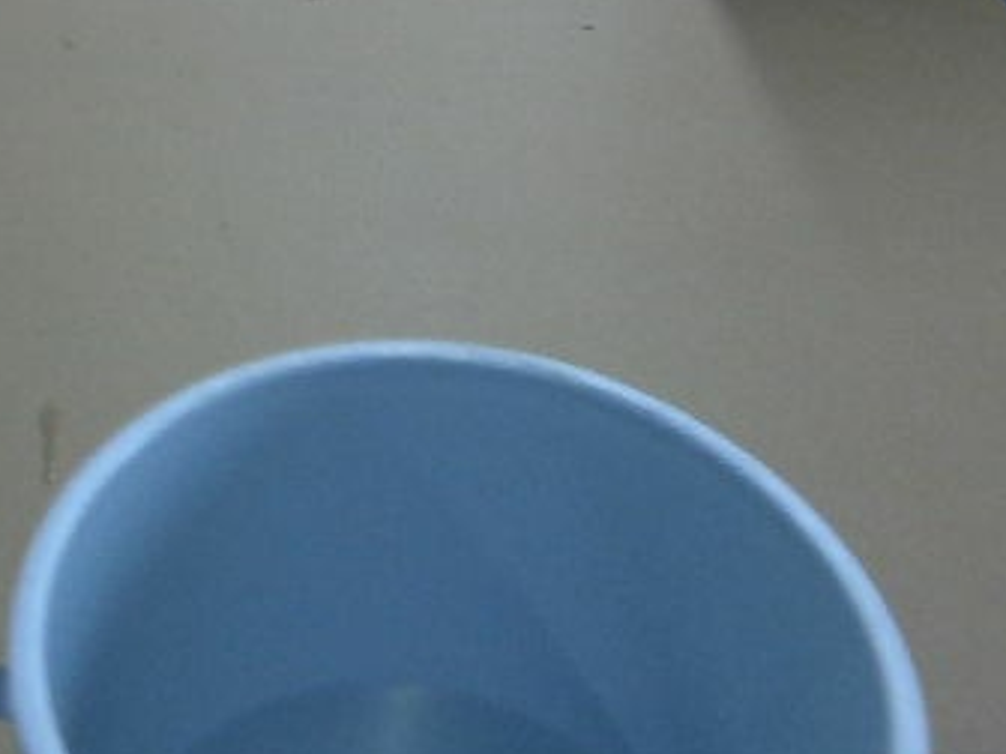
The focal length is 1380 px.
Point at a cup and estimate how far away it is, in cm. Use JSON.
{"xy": [411, 638], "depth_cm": 17.2}
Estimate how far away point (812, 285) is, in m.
0.370
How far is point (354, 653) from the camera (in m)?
0.174
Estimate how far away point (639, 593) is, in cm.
15.6
